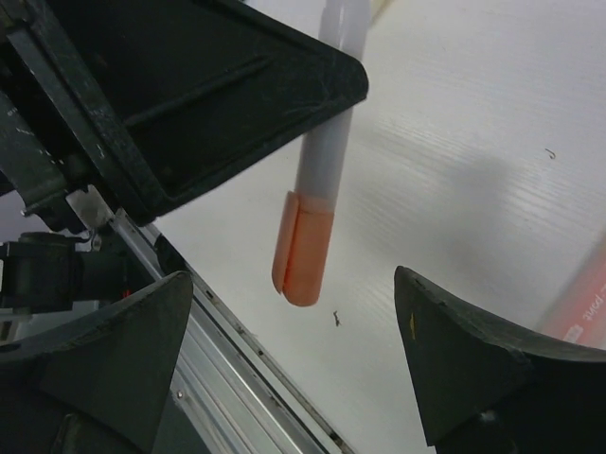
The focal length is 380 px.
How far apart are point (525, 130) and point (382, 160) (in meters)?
0.095

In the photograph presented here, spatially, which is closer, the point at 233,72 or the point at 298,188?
the point at 233,72

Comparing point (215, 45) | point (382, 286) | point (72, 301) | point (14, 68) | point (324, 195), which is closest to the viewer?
point (14, 68)

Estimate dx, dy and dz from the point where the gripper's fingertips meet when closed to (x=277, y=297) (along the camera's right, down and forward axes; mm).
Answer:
(-19, 41, 185)

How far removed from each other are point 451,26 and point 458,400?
10.11 inches

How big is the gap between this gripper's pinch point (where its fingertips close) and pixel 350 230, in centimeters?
15.1

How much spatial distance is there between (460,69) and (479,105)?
0.099ft

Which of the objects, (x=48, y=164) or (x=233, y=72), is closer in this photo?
(x=48, y=164)

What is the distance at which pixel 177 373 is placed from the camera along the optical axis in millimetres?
417

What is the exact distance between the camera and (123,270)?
1.555 feet

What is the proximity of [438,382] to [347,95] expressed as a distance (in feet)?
0.296

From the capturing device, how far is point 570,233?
8.04 inches

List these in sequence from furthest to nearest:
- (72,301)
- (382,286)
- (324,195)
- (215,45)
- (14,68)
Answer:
(72,301)
(382,286)
(324,195)
(215,45)
(14,68)

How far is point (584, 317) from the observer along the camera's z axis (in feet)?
0.615

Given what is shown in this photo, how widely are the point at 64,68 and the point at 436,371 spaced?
11.7 cm

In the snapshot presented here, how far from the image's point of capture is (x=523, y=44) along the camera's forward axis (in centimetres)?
22.7

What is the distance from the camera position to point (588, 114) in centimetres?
20.4

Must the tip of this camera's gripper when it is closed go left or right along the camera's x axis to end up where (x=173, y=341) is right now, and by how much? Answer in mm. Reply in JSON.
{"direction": "left", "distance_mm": 41}

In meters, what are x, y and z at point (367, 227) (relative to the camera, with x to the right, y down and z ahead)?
(0.048, -0.002, 0.284)

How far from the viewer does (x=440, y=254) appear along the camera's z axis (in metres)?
0.248

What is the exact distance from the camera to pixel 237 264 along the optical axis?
37.1 cm

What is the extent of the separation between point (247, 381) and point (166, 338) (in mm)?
252

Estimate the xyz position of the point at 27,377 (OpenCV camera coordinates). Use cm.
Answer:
(-4.7, 2.5, 6.2)

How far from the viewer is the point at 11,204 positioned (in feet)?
2.063

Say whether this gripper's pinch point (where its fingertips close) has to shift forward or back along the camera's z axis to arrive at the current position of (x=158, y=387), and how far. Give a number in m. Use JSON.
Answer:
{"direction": "back", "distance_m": 0.033}

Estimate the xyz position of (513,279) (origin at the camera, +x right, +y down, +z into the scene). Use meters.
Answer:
(0.124, 0.029, 0.220)

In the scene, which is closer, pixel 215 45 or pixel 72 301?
pixel 215 45
